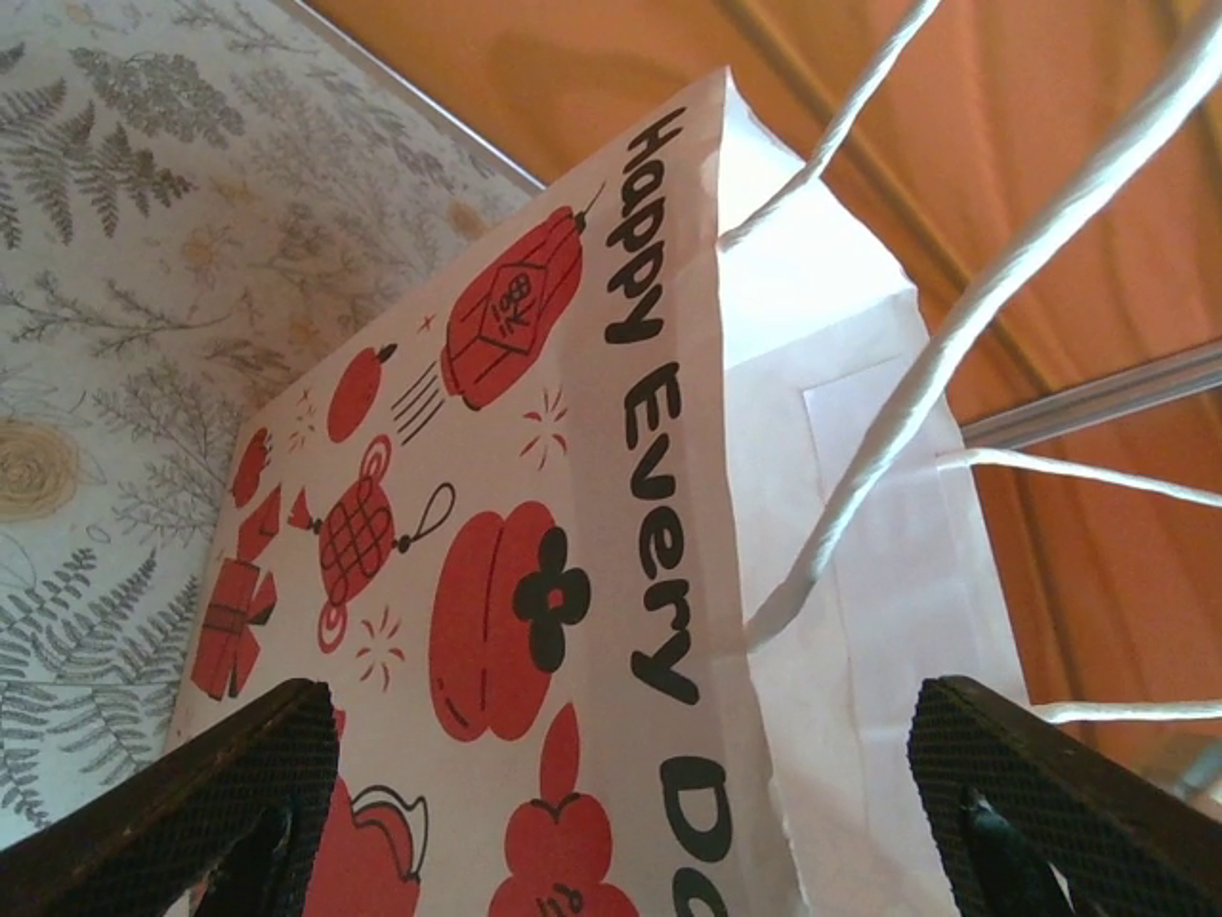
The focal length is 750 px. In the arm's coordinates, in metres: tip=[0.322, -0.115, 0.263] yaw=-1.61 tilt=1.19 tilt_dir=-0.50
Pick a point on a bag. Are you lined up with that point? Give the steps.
Bag: pixel (482, 530)
Spot straight below the gripper: (63, 818)
Offset right in the image ≈ 0.022 m
Offset up in the image ≈ 0.053 m
Image right, in the arm's axes = (cos(yaw), sin(yaw)) = (cos(-1.61), sin(-1.61)) = (-0.039, -0.999)
Image up, in the arm's axes = (-sin(yaw), cos(yaw)) = (0.999, -0.039)
Move = offset right × image right + offset up × image up = 0.022 × (-0.039, -0.999) + 0.053 × (0.999, -0.039) = (0.052, -0.024) m
Goal = tip + move = (0.322, -0.115) + (0.052, -0.024) = (0.374, -0.139) m
Length of the move = √(0.052² + (-0.024)²) = 0.057 m
Lined up (within 0.02 m)? 0.057 ≥ 0.02, so no
